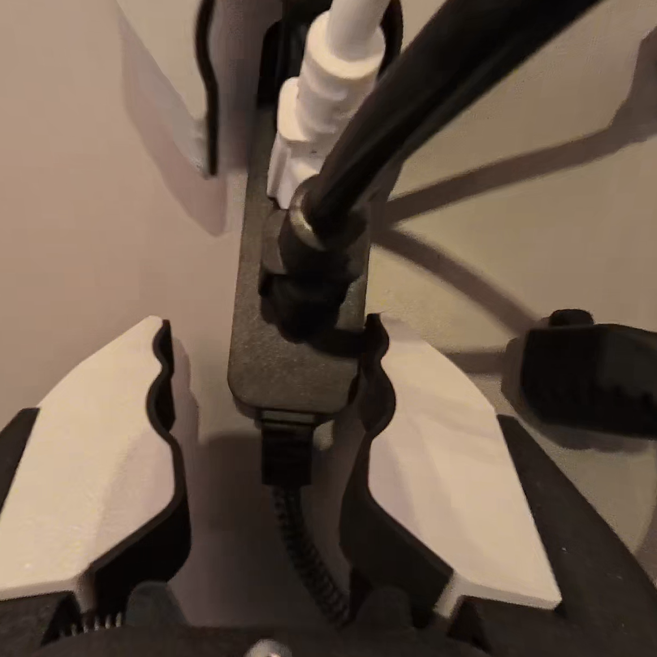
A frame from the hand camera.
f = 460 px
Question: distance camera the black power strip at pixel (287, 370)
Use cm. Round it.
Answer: Around 12 centimeters

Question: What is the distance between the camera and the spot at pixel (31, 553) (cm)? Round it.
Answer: Around 6 centimeters

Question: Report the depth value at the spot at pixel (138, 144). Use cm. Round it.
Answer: Around 17 centimeters

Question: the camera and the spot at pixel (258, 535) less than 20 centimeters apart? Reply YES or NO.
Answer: YES

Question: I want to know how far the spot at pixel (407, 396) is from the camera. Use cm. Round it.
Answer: Around 10 centimeters

